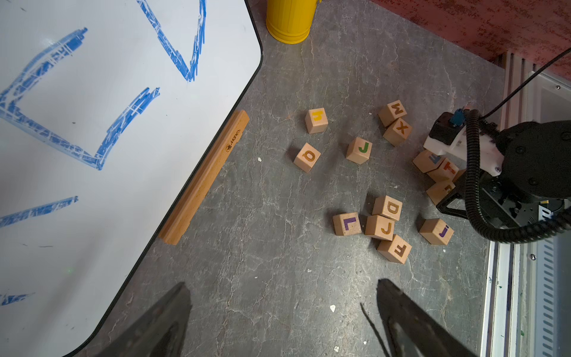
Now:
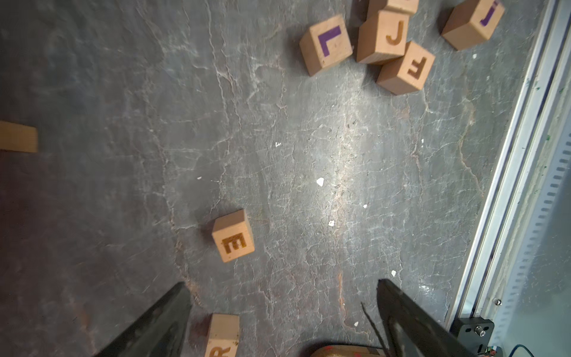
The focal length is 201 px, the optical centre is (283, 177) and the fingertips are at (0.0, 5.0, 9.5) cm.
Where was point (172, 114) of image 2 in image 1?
[255, 234]
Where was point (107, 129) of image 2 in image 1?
[220, 233]
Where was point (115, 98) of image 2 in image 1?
[231, 219]
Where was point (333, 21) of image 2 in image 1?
[352, 214]
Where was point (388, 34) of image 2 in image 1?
[382, 228]
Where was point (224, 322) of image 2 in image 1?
out of view
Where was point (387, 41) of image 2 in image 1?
[382, 231]
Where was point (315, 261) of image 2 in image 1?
out of view
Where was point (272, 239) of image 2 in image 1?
[289, 345]
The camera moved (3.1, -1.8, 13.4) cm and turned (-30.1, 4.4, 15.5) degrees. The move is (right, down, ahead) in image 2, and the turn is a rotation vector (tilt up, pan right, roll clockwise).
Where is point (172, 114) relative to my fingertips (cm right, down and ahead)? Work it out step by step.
Same point in image 1: (255, 234)
Lens distortion: small
With the camera's turn undone = (255, 234) rotated by (30.1, -4.4, -15.5) degrees = (241, 135)
Disparity in x = 241 - 172 = 69 px
Pixels from centre = 241 - 283 = -42 px
Depth = (focal length · move right - pixels from centre · move ahead) / disparity = (201 · 3.1 - (-42) · 13.4) / 69 = (623.1 - (-562.8)) / 69 = 1185.9 / 69 = 17.2 cm
Right of the camera ≈ -9.5 cm
Down from the camera ≈ -5.0 cm
From the fingertips = (right, down, depth) - fingertips = (-9.5, -5.0, 17.2) - (0.0, 5.0, 9.5) = (-9.5, -10.0, 7.7) cm
Between the fingers? no
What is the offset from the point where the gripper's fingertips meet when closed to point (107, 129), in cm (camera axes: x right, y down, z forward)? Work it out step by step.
Same point in image 1: (220, 233)
Lens distortion: small
With the camera's turn undone = (220, 233) rotated by (30.1, -4.4, -15.5) degrees = (207, 143)
Disparity in x = 207 - 107 = 100 px
Pixels from centre = 207 - 283 = -76 px
Depth = (focal length · move right - pixels from centre · move ahead) / disparity = (201 · 3.1 - (-76) · 13.4) / 100 = (623.1 - (-1018.4)) / 100 = 1641.5 / 100 = 16.4 cm
Right of the camera ≈ -14.4 cm
Down from the camera ≈ -3.7 cm
From the fingertips = (right, down, depth) - fingertips = (-14.4, -3.7, 16.4) - (0.0, 5.0, 9.5) = (-14.4, -8.7, 6.9) cm
Between the fingers? no
